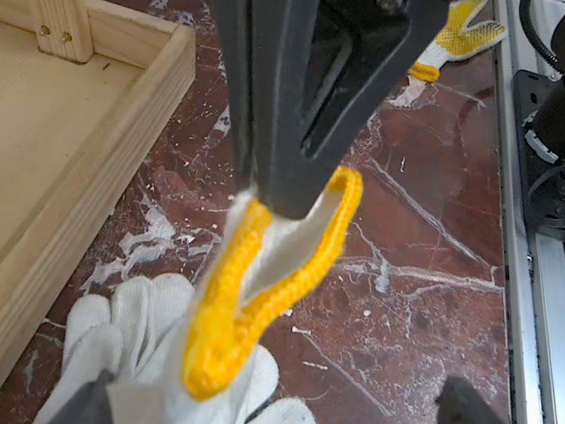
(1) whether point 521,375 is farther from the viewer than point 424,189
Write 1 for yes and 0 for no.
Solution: 0
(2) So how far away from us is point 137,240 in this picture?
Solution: roughly 340 mm
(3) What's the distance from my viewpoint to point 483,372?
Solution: roughly 329 mm
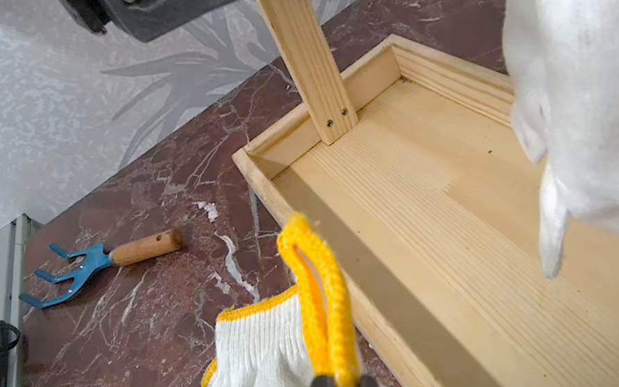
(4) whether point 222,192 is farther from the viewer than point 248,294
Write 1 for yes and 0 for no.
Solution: 1
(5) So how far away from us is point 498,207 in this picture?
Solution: roughly 386 mm
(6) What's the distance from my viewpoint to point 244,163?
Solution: roughly 499 mm
